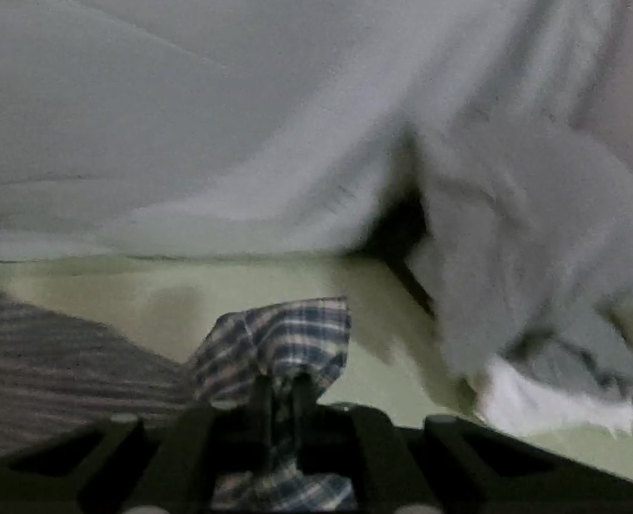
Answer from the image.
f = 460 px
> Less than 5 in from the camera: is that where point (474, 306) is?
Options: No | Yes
No
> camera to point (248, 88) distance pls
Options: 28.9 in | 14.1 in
14.1 in
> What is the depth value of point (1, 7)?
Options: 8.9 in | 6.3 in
8.9 in
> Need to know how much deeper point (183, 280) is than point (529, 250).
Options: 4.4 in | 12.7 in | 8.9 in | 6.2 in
6.2 in
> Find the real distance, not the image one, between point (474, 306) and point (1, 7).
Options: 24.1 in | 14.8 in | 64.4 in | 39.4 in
14.8 in
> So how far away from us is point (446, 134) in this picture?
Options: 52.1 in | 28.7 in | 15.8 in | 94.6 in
15.8 in
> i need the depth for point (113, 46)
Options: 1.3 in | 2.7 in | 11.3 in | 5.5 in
11.3 in
